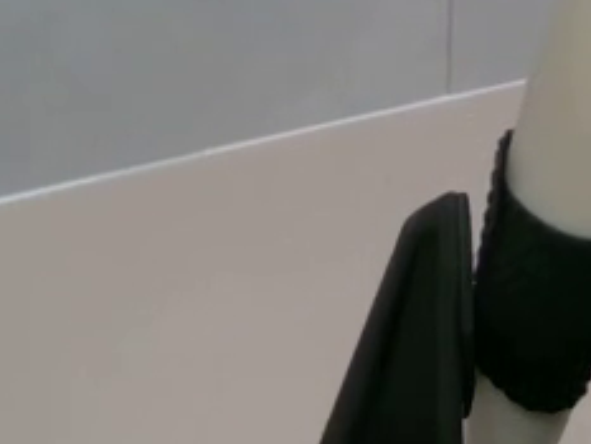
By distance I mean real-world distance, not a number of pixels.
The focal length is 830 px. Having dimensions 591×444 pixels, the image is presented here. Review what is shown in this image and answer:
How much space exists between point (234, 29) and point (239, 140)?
0.08 metres

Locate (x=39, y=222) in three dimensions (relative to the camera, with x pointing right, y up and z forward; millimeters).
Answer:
(-150, -1, 541)

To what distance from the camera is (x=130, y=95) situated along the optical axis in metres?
0.54

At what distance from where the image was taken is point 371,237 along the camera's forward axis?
1.658ft

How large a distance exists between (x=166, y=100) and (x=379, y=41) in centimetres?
14.8

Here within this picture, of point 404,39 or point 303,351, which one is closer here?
point 303,351

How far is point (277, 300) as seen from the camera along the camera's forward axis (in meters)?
0.47

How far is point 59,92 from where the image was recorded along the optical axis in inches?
20.84

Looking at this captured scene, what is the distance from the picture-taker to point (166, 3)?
0.52 m

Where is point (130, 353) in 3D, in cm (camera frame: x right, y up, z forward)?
(-8.3, -6.9, 45.2)

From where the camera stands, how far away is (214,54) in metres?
0.54

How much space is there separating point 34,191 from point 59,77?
3.18 inches

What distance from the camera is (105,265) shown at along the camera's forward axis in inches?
19.85

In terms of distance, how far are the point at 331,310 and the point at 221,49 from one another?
0.616 ft

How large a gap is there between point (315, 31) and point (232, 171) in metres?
0.11

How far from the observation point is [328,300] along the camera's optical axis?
0.47 metres

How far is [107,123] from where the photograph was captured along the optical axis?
551mm

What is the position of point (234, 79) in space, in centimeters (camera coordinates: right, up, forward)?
(-3.6, 9.1, 56.1)

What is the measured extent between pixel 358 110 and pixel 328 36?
2.59 inches
